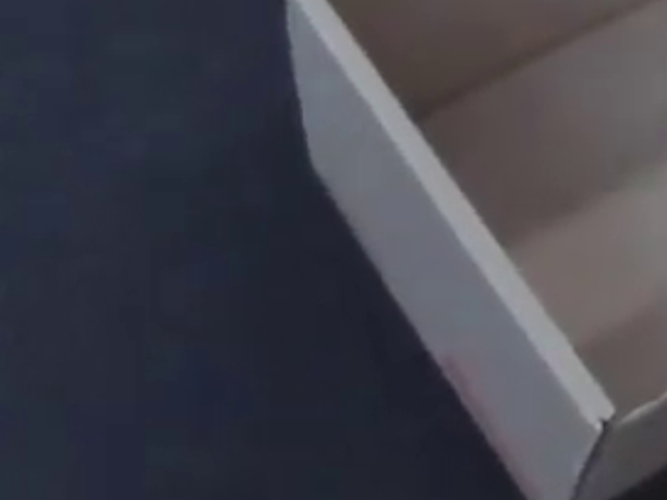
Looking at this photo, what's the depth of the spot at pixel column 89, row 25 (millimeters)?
413
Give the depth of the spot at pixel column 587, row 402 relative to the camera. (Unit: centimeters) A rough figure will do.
26
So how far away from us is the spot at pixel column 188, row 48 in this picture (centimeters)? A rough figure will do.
41
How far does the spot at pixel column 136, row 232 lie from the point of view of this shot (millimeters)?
382
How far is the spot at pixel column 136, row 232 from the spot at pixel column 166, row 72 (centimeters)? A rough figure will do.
5
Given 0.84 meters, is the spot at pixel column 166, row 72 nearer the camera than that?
Yes.
